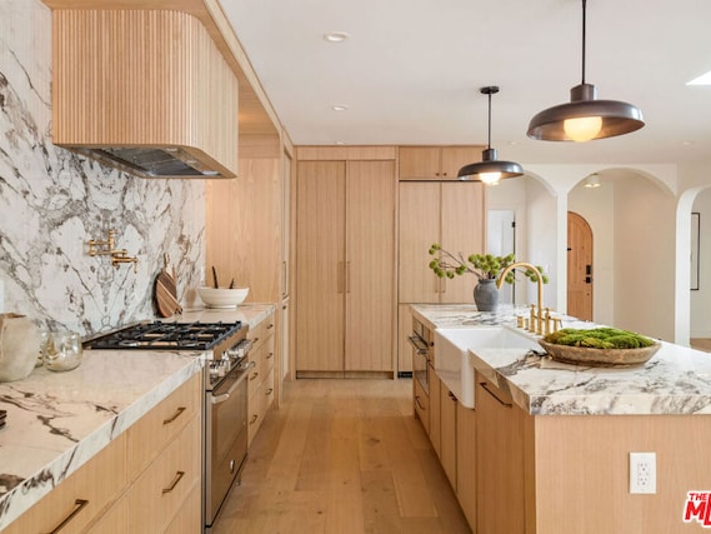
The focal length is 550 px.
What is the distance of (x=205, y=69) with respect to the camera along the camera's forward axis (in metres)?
2.49

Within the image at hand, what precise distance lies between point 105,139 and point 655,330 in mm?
7915

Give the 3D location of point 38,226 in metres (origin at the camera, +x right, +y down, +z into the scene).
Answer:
(-1.19, -0.15, 2.04)

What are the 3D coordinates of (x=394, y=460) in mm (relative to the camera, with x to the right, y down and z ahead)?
(241, 1210, 3453)

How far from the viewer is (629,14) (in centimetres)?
273

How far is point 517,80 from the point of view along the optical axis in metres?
3.77

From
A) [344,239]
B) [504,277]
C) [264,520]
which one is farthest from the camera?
[344,239]

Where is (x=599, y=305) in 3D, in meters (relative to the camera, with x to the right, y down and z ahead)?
(3.97, 0.63, 9.09)

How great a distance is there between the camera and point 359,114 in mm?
4635

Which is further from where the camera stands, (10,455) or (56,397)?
(56,397)

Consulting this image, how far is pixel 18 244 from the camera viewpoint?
1910 millimetres

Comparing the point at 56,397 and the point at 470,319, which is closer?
the point at 56,397

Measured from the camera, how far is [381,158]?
19.3ft

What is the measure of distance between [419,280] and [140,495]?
461 cm

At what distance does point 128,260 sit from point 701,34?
324 cm

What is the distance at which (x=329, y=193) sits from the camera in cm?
587

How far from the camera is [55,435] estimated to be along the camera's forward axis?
3.82 ft

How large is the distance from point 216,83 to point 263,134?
1.83 meters

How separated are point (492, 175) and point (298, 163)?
2.79 m

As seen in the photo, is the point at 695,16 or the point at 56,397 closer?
the point at 56,397

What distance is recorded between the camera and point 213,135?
103 inches

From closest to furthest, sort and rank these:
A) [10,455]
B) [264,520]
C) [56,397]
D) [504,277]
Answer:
1. [10,455]
2. [56,397]
3. [264,520]
4. [504,277]

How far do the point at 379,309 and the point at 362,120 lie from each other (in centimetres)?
204
